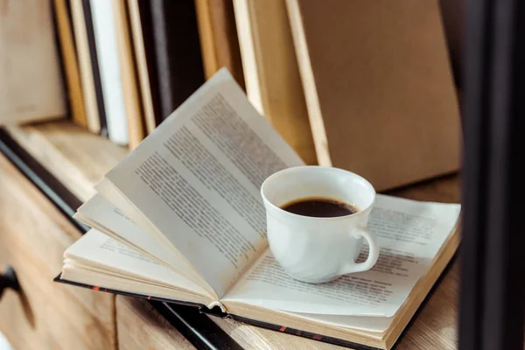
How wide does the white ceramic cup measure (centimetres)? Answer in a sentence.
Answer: It's about 9 centimeters across.
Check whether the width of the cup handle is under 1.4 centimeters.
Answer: no
